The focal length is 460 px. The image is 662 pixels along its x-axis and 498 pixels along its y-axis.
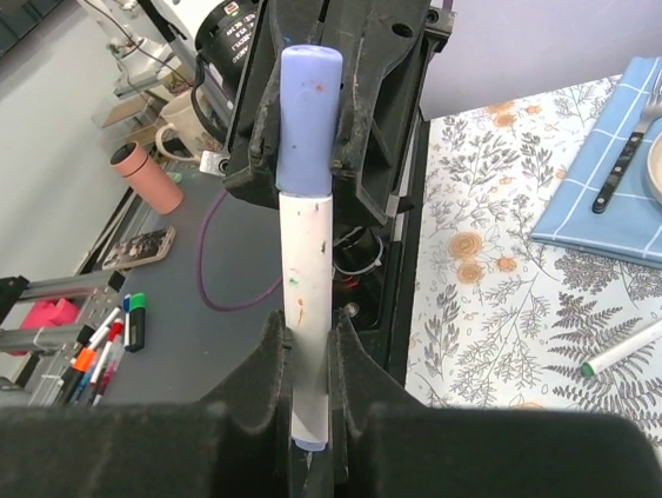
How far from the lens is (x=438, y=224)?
1.898ft

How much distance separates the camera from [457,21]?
63.9 centimetres

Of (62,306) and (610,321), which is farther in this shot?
(62,306)

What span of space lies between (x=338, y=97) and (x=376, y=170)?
0.219ft

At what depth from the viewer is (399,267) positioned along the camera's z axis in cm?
56.4

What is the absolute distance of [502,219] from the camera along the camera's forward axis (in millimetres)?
541

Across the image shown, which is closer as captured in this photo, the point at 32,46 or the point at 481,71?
the point at 481,71

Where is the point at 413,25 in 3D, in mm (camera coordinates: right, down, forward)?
(29, -78, 162)

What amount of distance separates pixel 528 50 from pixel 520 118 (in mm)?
99

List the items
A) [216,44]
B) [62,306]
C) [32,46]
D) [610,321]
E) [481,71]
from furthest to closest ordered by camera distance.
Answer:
1. [32,46]
2. [62,306]
3. [481,71]
4. [610,321]
5. [216,44]

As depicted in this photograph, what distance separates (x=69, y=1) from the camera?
240.3cm

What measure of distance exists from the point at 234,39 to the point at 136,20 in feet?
3.751

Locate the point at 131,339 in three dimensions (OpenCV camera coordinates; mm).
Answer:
(-295, 134, 670)

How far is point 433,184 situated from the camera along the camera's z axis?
24.63 inches

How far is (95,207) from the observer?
97.39 inches

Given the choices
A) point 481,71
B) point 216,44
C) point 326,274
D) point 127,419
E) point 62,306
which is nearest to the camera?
point 127,419

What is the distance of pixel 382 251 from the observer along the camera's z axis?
569mm

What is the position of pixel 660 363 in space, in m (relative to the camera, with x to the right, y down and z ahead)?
(0.272, 0.094, 0.382)

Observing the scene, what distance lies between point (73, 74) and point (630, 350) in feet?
9.034

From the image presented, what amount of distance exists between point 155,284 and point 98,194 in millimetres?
2017

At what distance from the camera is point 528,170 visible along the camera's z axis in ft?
1.877

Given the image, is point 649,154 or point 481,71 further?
point 481,71

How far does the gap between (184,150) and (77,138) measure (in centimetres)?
182.7
